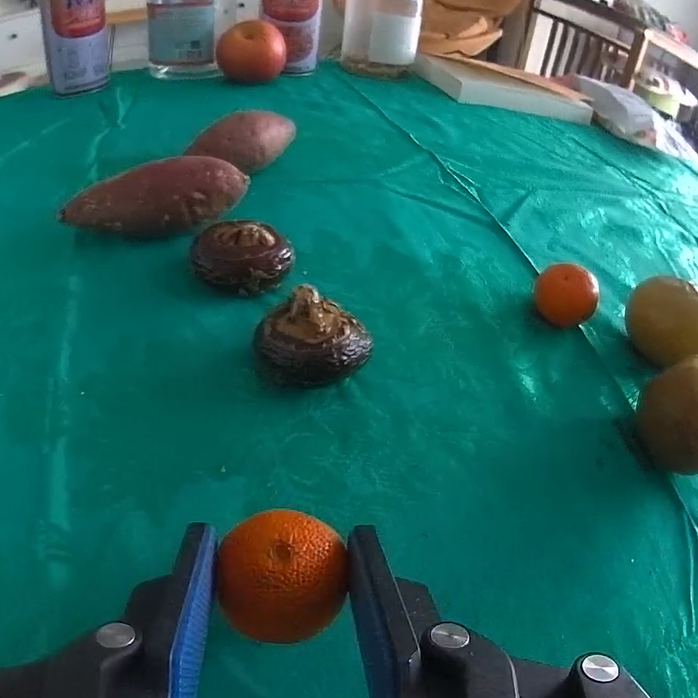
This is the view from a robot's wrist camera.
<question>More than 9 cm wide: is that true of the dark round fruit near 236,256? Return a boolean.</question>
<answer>False</answer>
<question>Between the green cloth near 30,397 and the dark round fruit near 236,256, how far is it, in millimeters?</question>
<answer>My estimate is 98 mm.</answer>
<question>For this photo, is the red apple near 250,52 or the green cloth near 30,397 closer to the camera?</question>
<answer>It's the green cloth.</answer>
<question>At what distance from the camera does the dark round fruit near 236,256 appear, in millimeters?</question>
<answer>Somewhere near 200 mm.</answer>
